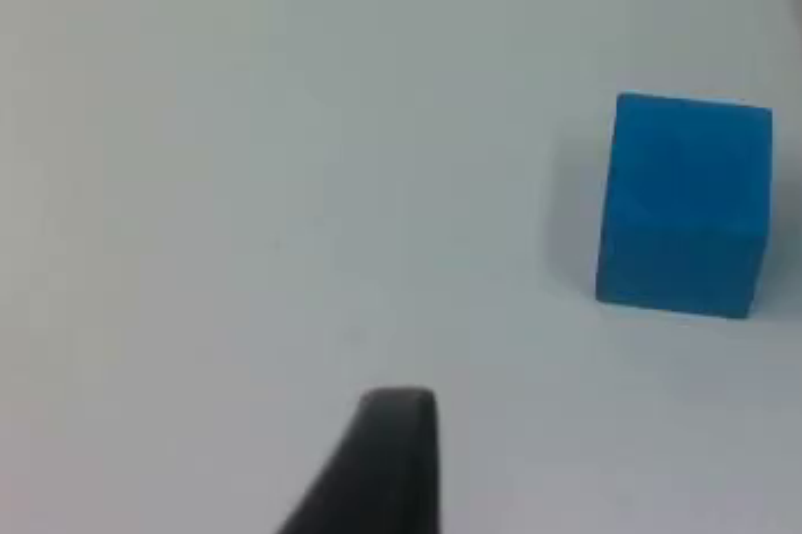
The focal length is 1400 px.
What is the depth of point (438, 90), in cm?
51.0
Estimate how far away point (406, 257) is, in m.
0.466
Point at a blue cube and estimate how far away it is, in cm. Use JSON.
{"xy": [683, 207], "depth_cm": 41.9}
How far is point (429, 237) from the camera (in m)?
0.471
